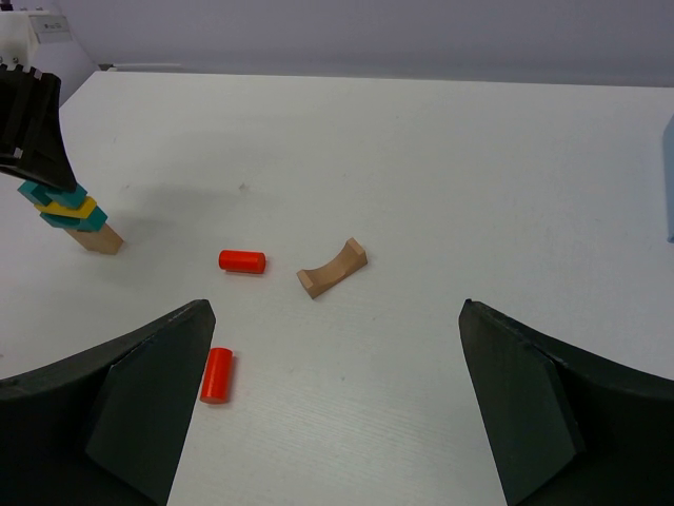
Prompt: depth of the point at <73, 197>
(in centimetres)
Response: 46.8

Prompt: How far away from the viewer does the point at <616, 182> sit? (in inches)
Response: 18.2

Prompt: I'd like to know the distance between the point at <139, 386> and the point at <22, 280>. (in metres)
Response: 0.584

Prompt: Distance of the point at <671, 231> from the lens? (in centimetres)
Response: 41.2

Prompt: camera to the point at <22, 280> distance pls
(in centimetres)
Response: 54.9

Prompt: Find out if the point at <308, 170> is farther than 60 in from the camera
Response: no

